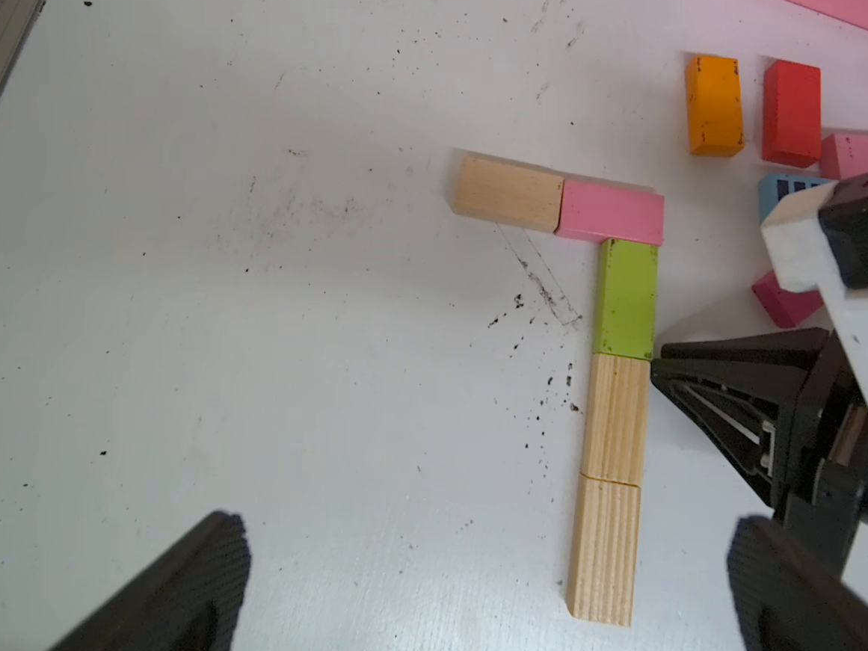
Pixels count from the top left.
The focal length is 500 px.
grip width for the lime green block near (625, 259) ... 3 centimeters.
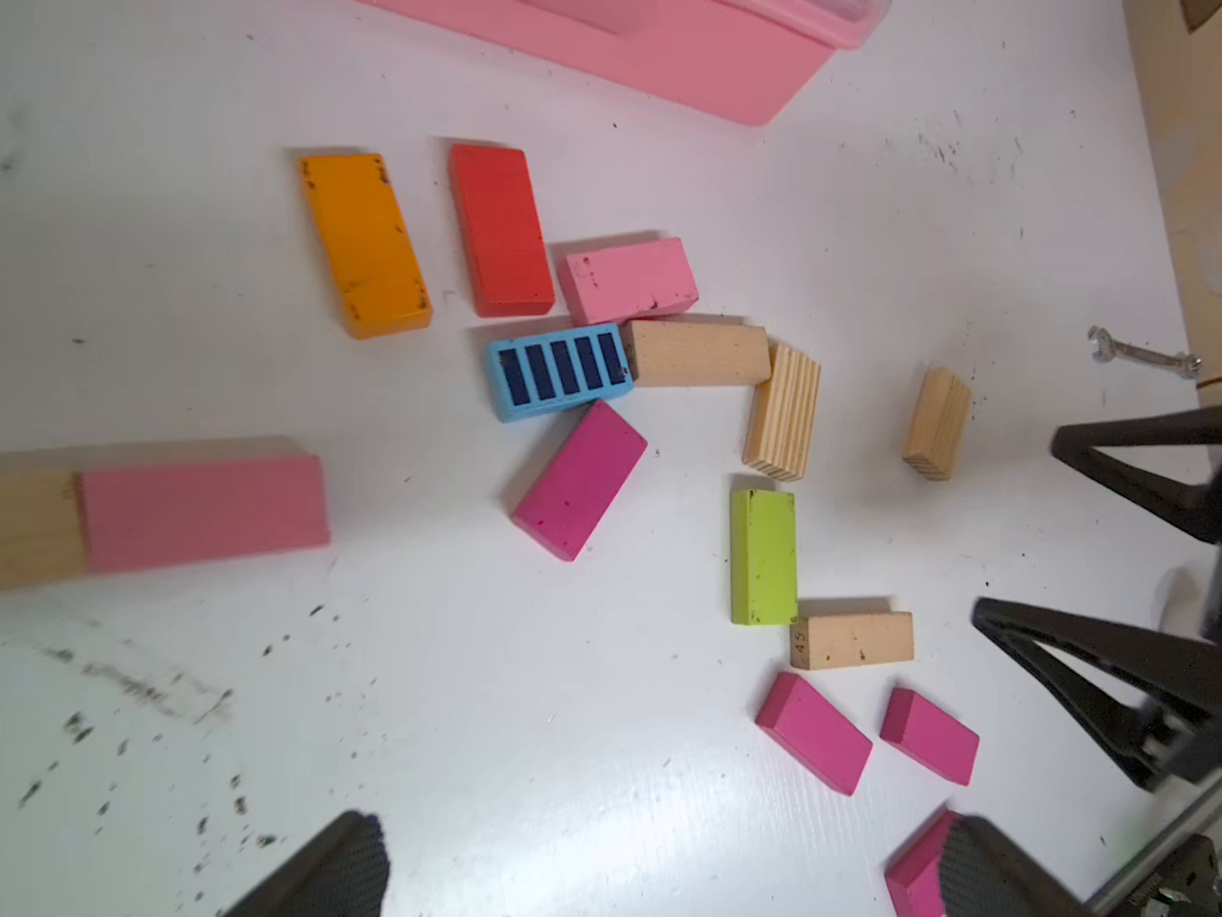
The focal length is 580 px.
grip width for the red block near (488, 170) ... 3 centimeters.
